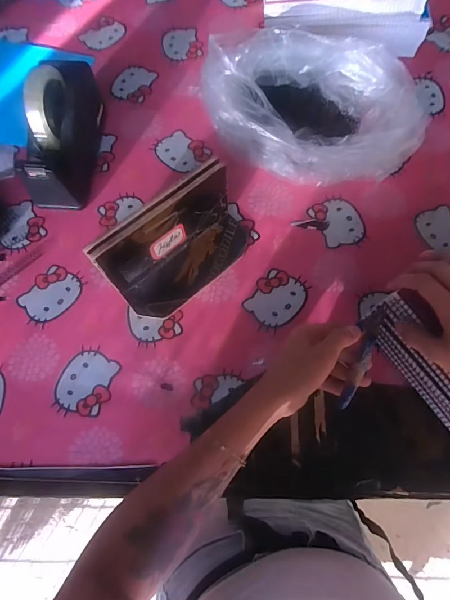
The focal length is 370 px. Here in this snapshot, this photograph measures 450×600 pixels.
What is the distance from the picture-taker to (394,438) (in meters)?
0.46

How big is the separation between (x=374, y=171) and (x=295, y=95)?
20.1cm

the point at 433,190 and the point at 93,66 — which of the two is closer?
the point at 433,190

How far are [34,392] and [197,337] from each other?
225mm

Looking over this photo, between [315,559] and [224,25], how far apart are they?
850 mm

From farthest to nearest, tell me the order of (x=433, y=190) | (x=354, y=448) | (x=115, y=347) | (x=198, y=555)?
(x=433, y=190) > (x=115, y=347) > (x=354, y=448) > (x=198, y=555)

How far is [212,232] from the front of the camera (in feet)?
1.81

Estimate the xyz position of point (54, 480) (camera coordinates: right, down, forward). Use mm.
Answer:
(-212, 225, 465)

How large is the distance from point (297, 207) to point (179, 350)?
0.28m

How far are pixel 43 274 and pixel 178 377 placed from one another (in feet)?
0.84

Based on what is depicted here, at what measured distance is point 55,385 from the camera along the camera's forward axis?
19.40 inches

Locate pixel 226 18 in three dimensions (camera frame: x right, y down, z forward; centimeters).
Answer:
(0.3, -54.4, 72.1)

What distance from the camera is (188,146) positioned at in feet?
2.04

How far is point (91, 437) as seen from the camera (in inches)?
18.58

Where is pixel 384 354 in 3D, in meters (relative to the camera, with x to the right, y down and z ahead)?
(0.209, 0.072, 0.491)

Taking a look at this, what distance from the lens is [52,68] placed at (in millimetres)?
547

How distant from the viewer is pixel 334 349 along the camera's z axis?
1.239ft

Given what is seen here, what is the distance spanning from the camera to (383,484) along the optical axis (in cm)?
44.7

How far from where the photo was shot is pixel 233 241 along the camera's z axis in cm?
54.9

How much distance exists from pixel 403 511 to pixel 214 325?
3.767 feet

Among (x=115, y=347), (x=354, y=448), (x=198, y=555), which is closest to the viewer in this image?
(x=198, y=555)

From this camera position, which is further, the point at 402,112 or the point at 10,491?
the point at 402,112

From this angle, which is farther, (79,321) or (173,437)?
(79,321)
